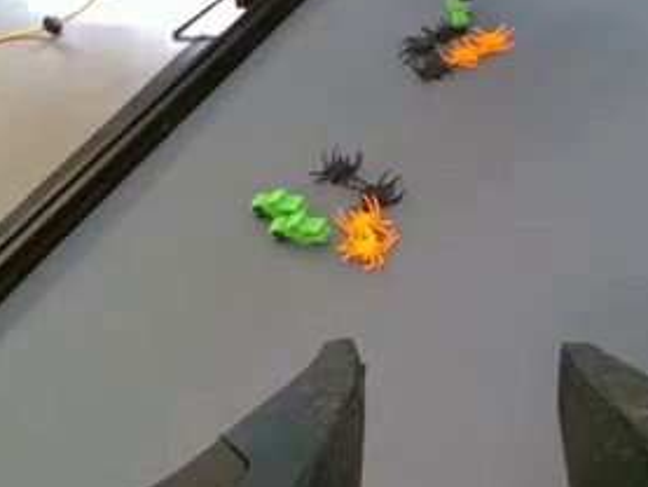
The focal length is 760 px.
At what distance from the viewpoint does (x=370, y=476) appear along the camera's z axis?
12.20 inches

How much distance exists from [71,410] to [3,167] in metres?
1.995

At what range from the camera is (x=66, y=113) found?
2.320 metres

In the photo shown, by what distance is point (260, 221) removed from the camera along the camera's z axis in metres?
0.439

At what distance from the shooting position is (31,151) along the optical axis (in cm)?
221.4

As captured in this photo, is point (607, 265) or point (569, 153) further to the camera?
point (569, 153)

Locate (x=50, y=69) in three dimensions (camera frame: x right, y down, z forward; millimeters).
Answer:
(-893, -571, 2550)

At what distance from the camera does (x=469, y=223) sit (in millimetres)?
401

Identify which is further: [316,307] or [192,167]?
[192,167]

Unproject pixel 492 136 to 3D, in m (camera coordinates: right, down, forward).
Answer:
(0.100, -0.063, 0.446)

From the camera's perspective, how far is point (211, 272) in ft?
1.374

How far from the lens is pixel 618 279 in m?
0.352

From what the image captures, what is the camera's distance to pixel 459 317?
35.7 centimetres

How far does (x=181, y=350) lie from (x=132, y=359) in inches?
1.02

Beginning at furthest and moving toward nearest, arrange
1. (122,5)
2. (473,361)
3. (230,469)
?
(122,5)
(473,361)
(230,469)

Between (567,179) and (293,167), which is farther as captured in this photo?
(293,167)

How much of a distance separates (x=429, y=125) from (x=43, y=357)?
25.8 centimetres

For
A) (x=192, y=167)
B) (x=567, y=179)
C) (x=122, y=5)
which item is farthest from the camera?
(x=122, y=5)

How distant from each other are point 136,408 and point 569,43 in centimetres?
35.6

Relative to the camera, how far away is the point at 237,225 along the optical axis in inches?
17.40

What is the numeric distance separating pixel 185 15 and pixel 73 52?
394mm

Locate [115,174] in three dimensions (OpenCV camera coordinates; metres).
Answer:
(-0.134, -0.044, 0.501)

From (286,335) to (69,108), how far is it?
7.055 feet
